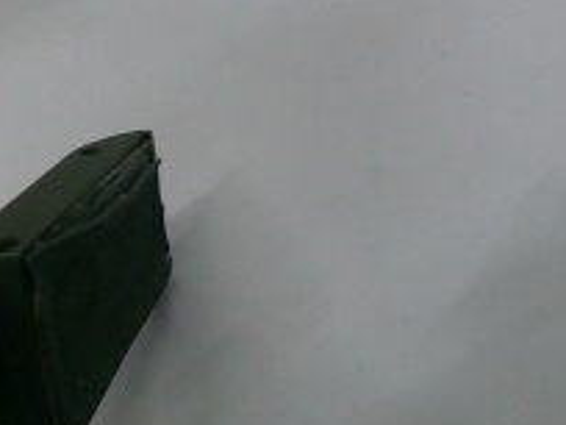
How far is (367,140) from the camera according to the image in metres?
0.111

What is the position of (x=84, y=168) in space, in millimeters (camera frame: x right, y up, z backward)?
(-26, 6, -83)

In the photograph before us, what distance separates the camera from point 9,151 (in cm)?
12.1

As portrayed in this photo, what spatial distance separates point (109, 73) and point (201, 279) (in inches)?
1.92

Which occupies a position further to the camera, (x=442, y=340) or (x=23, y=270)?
(x=442, y=340)

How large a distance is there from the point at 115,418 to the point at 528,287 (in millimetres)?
69

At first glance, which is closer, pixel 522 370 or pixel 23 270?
pixel 23 270

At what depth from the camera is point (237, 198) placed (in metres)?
0.111

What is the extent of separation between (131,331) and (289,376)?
26mm

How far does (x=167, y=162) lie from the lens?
0.116 metres

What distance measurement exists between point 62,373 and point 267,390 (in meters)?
0.036

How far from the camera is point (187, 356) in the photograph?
0.101m

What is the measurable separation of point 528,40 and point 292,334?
74mm

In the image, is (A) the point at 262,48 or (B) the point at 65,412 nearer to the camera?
(B) the point at 65,412

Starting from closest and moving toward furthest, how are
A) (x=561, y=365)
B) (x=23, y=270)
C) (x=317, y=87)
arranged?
(x=23, y=270) < (x=561, y=365) < (x=317, y=87)

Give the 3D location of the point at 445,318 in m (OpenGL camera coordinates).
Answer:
(0.027, -0.017, -0.097)

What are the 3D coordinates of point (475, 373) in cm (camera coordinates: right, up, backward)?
(3.0, -2.5, -9.3)

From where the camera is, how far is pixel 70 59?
12.8 centimetres

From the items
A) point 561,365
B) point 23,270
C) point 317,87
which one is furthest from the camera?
point 317,87

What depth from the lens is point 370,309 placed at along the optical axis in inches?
3.91

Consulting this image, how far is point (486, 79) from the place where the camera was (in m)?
0.113

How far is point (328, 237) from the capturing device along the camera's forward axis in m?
0.105
